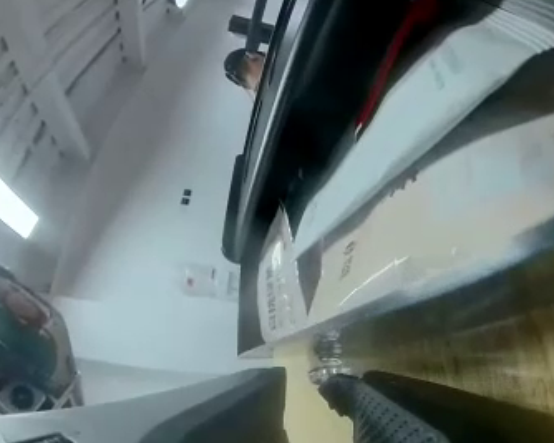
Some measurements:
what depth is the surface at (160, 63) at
12.3 ft.
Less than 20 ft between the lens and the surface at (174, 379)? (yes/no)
Yes.
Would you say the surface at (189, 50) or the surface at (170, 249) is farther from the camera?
The surface at (189, 50).
